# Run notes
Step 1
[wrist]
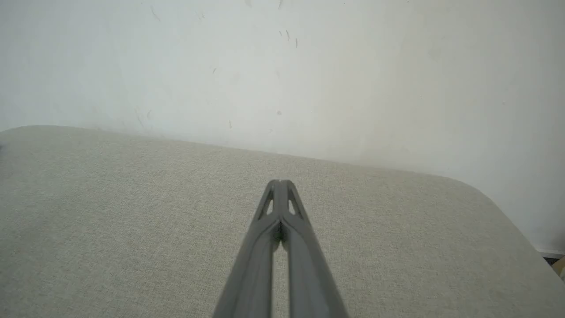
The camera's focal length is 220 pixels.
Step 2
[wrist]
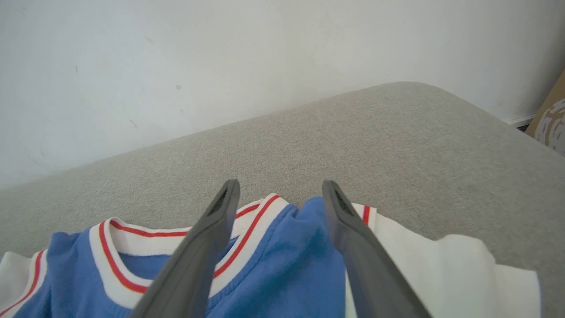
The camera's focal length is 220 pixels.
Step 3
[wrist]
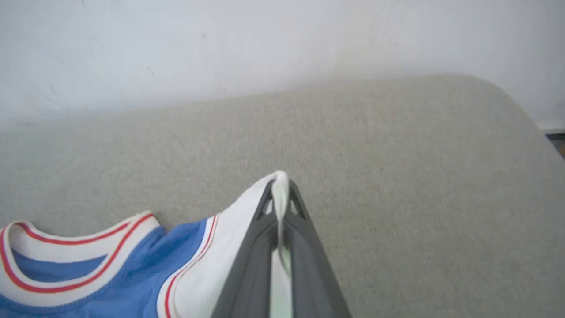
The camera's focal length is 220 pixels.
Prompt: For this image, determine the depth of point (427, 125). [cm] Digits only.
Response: 24.8

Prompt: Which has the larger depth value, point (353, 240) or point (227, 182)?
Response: point (227, 182)

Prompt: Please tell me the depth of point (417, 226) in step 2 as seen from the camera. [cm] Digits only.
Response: 16.0

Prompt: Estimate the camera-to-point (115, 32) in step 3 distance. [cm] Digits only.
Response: 33.5

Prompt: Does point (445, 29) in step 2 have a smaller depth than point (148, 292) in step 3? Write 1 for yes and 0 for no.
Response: 0

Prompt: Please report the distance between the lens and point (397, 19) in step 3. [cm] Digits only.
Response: 32.4

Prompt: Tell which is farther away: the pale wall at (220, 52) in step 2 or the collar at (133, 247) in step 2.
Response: pale wall

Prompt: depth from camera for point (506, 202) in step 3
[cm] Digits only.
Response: 19.2

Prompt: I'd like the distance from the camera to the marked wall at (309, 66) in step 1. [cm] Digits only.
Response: 44.2

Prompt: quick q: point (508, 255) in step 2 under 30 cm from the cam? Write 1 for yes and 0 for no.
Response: 1

